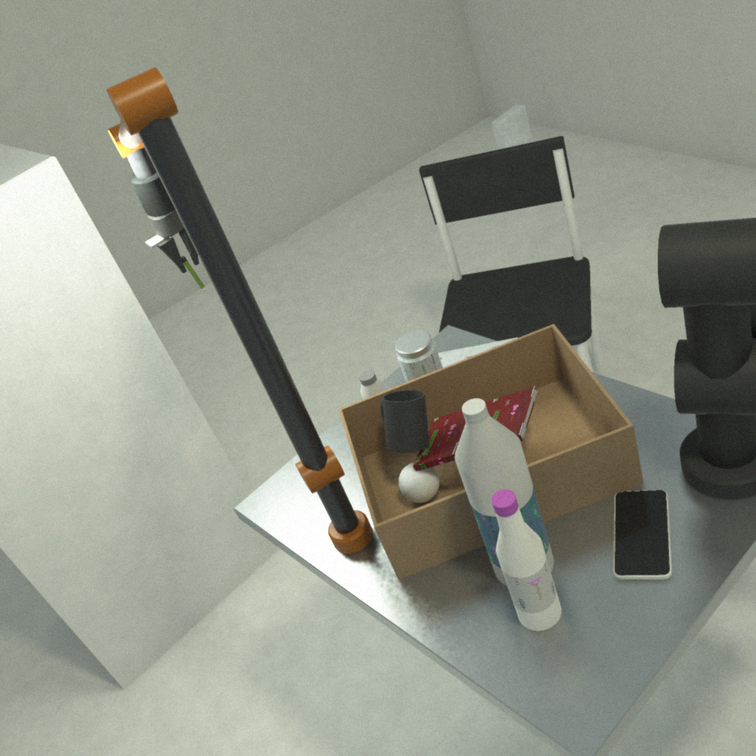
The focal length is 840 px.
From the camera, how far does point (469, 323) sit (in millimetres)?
2468

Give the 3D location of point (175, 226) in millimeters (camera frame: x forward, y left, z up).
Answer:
(1535, 371, 277)

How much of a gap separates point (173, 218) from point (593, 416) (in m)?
0.822

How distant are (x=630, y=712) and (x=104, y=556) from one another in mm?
1597

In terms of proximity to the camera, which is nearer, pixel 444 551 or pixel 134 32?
pixel 444 551

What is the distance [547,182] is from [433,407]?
1.182m

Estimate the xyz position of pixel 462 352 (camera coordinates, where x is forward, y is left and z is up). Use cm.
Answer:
(161.0, -16.1, 4.8)

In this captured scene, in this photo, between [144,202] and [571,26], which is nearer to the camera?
[144,202]

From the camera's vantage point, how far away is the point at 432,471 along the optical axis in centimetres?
135.5

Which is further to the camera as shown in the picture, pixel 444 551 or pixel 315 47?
pixel 315 47

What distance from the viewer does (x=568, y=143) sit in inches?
167.20

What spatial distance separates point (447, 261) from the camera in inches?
145.80

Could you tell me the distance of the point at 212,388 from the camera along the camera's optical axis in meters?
3.493

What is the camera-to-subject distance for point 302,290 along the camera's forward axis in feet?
12.819

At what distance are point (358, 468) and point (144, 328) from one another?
1.019m

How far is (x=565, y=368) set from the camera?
58.02 inches

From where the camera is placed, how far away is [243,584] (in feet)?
8.450
